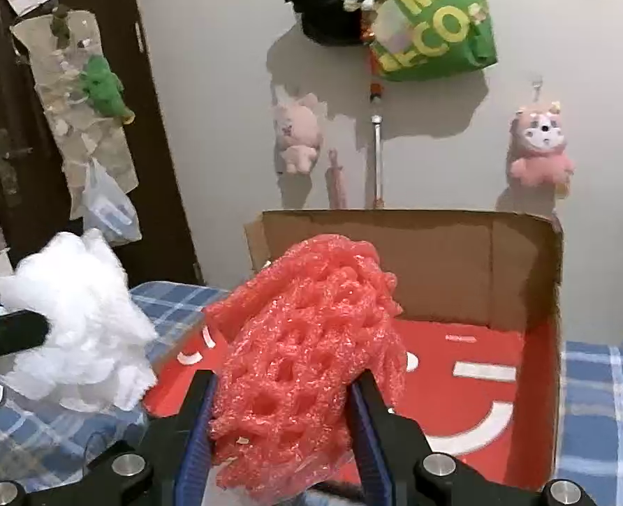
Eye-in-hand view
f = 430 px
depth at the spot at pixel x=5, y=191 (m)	1.1
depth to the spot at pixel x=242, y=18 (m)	1.3
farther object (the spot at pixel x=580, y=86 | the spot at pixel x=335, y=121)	spot at pixel x=335, y=121
